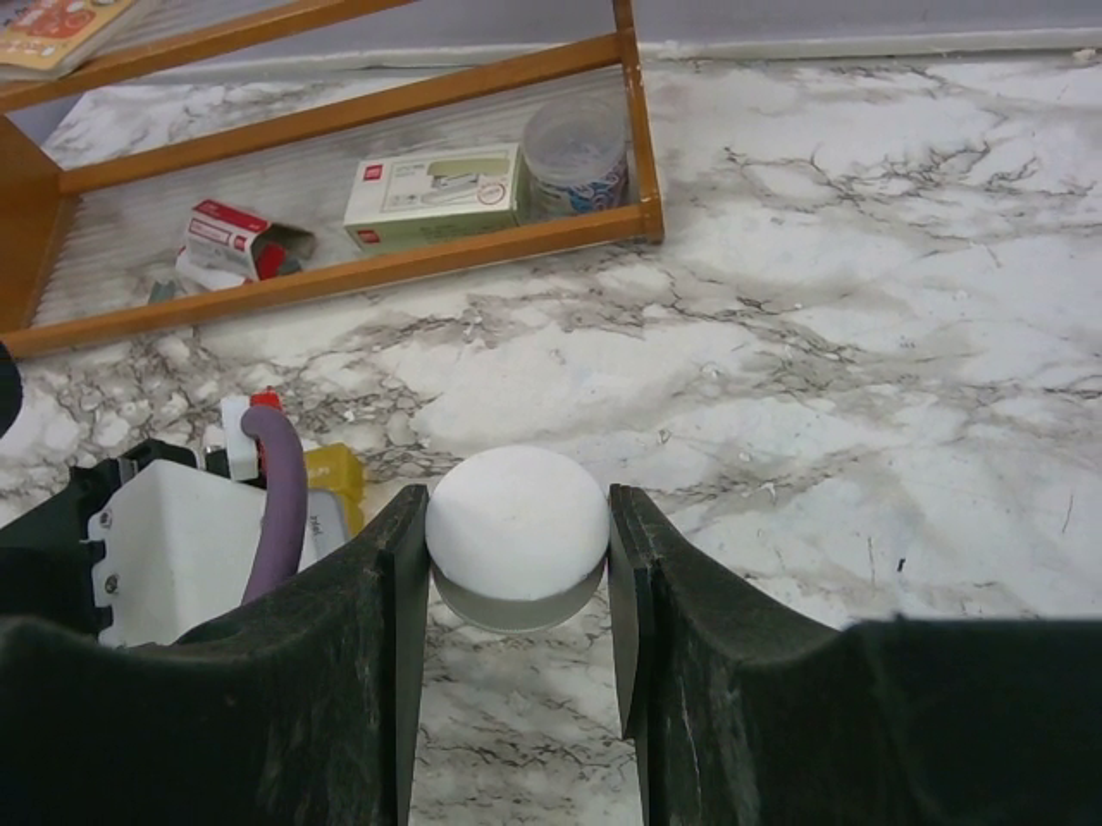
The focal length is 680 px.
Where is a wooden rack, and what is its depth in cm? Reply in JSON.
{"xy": [40, 193], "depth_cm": 53.6}
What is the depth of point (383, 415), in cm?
39.3
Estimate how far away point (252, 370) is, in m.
0.434
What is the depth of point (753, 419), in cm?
33.9
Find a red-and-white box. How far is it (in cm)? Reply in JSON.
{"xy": [235, 240], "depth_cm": 43.0}
